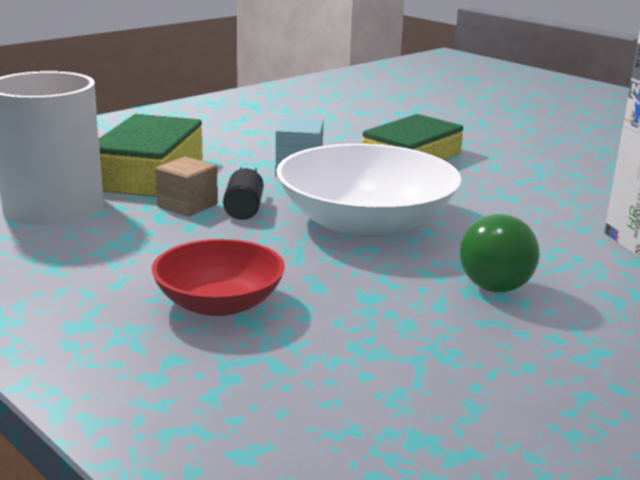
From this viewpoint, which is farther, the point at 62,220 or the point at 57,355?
the point at 62,220

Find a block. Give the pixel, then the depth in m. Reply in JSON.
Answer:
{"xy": [186, 186], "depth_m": 0.691}

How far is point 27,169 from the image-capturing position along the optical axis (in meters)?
0.660

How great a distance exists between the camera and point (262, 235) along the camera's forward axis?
67.4 centimetres

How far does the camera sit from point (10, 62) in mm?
4659

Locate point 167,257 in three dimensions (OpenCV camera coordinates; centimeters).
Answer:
(-10.0, 1.2, 57.9)

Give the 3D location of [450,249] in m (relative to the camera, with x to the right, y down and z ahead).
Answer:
(0.098, 0.007, 0.660)

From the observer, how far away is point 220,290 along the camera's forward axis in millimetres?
580

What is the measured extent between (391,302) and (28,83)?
1.148 feet

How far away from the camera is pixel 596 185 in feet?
2.615

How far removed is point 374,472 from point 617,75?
10.254 feet

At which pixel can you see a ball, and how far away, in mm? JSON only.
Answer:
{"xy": [499, 253], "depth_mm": 567}

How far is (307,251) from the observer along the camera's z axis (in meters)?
0.649

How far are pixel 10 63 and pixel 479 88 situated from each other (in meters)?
4.045

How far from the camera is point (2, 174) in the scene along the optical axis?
2.211 feet

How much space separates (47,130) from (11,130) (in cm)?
2.7

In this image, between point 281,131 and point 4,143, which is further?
point 281,131

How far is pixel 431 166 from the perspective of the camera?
2.384 feet

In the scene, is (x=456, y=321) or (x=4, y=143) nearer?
(x=456, y=321)
